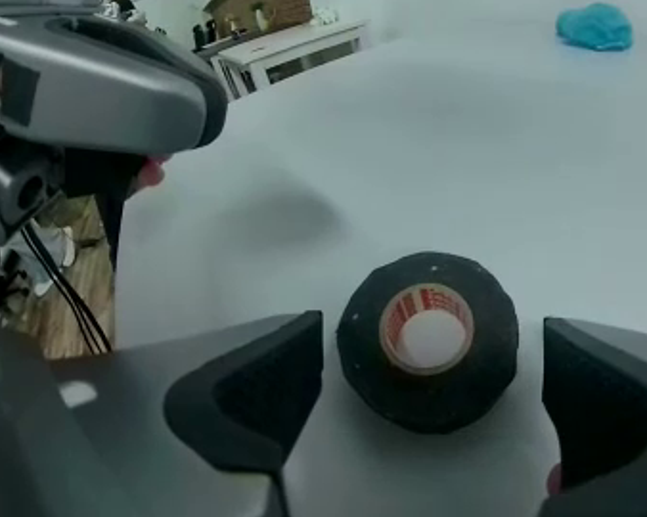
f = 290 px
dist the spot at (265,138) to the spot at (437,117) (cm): 20.5
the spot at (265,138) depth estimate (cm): 34.2
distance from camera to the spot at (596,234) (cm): 11.3
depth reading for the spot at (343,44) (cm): 131.7
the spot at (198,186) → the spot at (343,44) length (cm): 146.6
